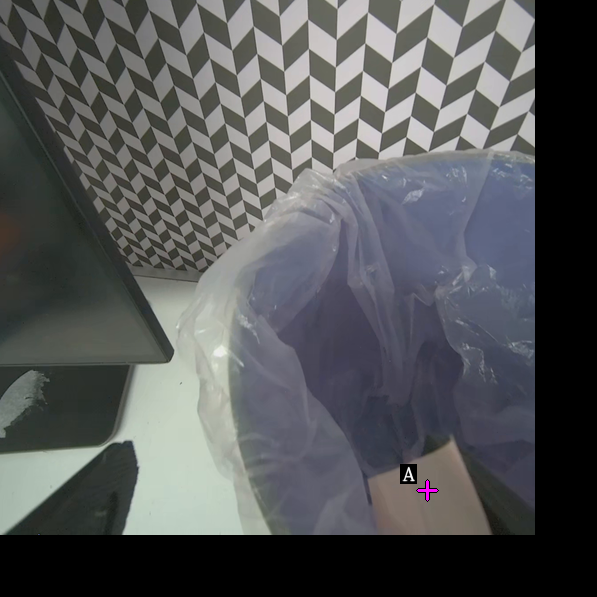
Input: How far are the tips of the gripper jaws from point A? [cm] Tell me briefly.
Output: Roughly 4.4 cm.
